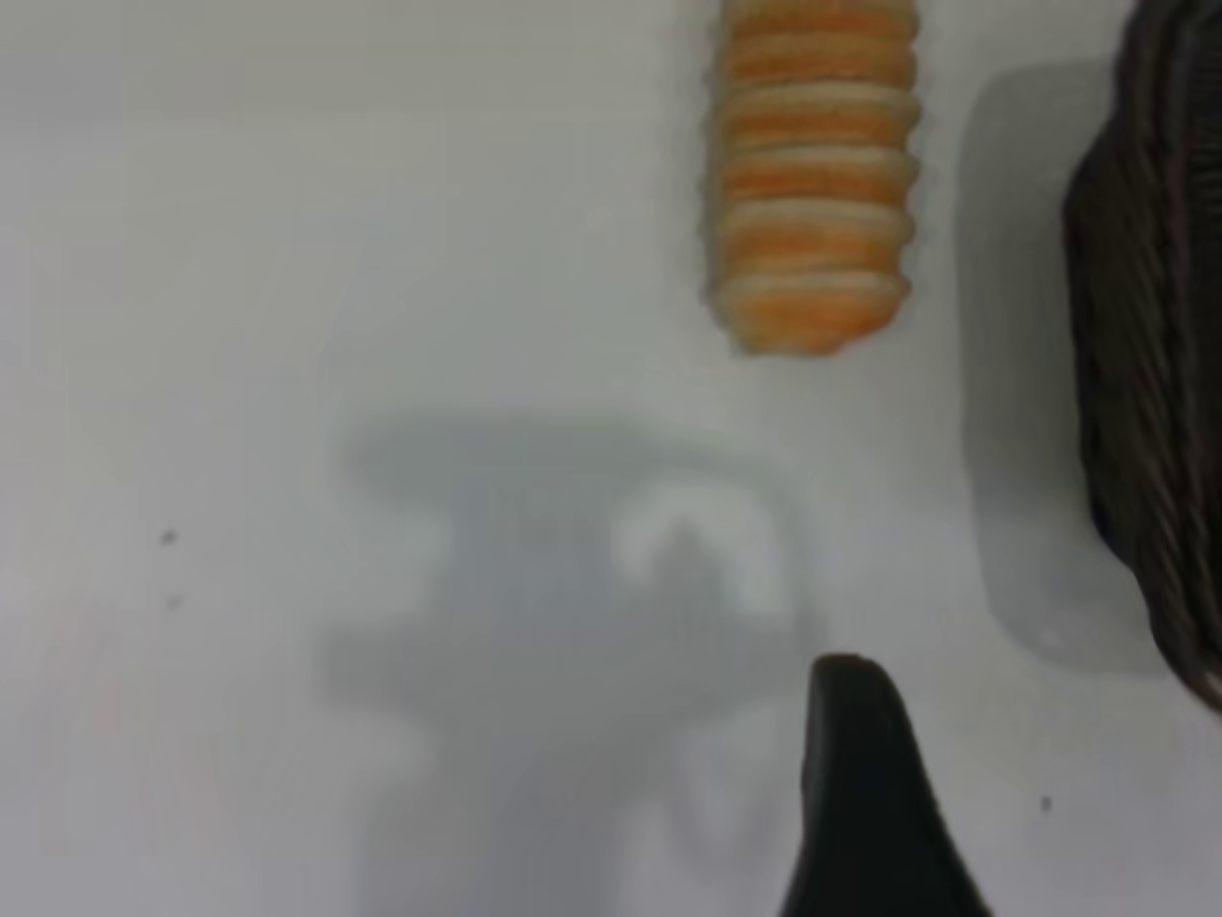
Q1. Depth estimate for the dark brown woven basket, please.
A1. 12.2 in

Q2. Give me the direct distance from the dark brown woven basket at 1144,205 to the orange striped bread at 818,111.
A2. 4.1 in

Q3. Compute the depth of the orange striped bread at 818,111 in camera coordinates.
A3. 14.4 in

